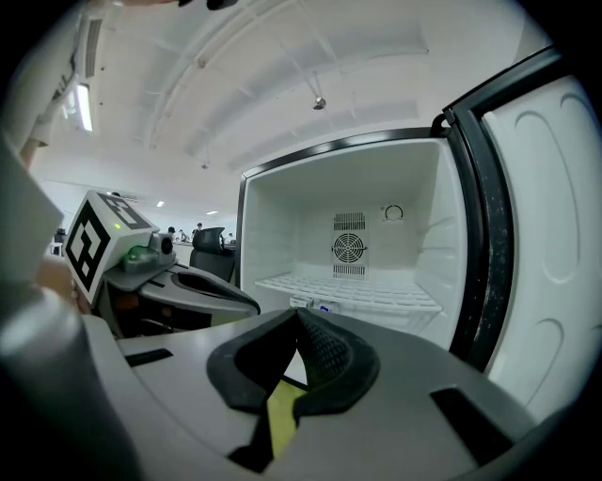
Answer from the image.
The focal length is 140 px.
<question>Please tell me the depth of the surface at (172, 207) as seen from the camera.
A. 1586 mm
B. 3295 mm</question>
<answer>B. 3295 mm</answer>
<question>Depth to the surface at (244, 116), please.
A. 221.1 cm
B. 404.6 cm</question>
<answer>A. 221.1 cm</answer>
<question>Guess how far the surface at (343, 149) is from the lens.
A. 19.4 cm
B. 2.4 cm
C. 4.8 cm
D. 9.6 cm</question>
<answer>A. 19.4 cm</answer>
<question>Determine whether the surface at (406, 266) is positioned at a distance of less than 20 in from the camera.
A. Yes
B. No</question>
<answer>A. Yes</answer>
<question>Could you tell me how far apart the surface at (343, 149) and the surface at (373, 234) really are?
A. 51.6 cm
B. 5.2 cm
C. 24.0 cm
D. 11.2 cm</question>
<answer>C. 24.0 cm</answer>
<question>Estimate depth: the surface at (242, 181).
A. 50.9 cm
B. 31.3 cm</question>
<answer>B. 31.3 cm</answer>
